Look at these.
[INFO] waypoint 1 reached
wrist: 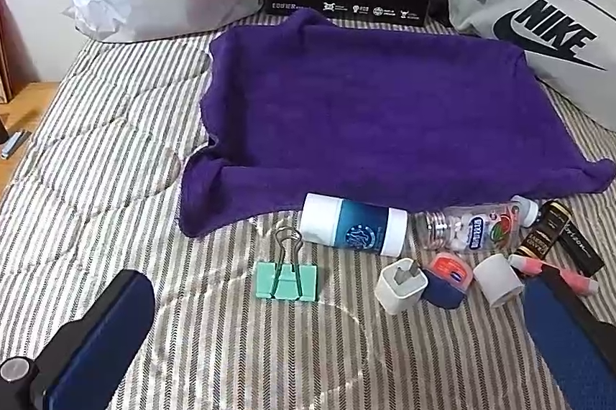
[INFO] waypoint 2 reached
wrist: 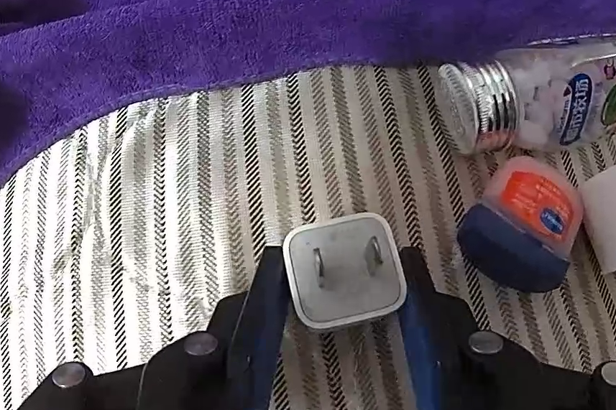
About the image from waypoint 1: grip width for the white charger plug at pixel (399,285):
1.5 in.
